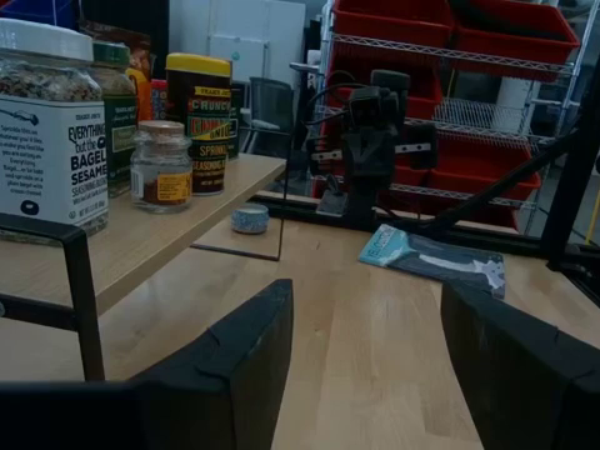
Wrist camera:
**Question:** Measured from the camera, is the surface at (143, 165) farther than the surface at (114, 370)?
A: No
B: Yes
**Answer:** A

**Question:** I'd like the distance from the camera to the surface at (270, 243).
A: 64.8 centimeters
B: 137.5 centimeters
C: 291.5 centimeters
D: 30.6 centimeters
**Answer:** A

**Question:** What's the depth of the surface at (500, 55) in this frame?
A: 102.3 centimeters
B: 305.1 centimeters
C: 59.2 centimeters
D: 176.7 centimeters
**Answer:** D

